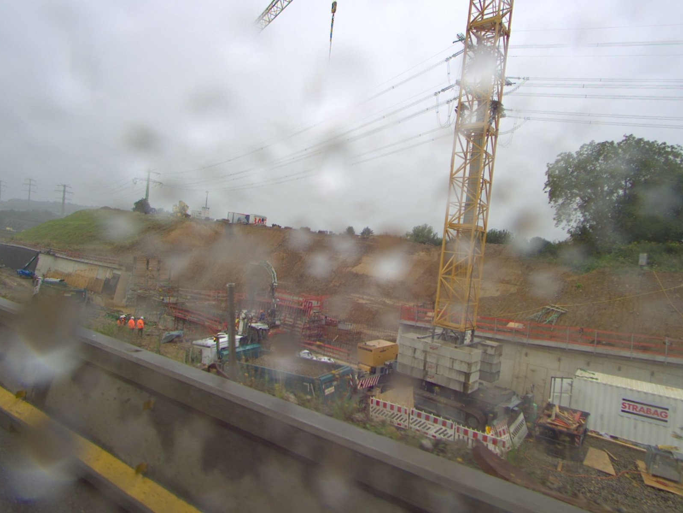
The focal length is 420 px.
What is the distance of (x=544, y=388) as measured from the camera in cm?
2883

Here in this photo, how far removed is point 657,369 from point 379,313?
3026 centimetres

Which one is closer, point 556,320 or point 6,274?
point 6,274

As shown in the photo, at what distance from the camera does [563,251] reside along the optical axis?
5337 cm

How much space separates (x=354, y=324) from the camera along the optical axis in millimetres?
50262

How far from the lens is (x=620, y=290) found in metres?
34.5

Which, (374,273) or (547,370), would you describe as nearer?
(547,370)

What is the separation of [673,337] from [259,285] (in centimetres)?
3071

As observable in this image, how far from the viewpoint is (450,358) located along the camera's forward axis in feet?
66.5

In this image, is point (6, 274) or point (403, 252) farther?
point (403, 252)

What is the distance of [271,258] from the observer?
2982 millimetres

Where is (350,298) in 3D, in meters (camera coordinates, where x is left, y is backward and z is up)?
(-1.25, -59.12, -5.72)

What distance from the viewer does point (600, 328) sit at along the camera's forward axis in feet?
102

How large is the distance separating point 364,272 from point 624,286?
122 ft

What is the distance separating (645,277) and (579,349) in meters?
12.6

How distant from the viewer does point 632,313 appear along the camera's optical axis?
31774 mm

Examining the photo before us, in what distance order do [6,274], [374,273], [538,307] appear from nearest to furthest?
[6,274] < [538,307] < [374,273]

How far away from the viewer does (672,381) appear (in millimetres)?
25266

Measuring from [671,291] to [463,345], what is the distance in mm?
23240

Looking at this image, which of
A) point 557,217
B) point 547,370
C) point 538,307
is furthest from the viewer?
point 557,217

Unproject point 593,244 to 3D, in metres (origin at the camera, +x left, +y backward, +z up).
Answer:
(-29.54, -49.17, 1.35)

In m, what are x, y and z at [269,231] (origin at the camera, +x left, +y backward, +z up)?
(0.51, -2.99, 0.17)

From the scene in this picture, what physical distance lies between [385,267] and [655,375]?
42063 millimetres
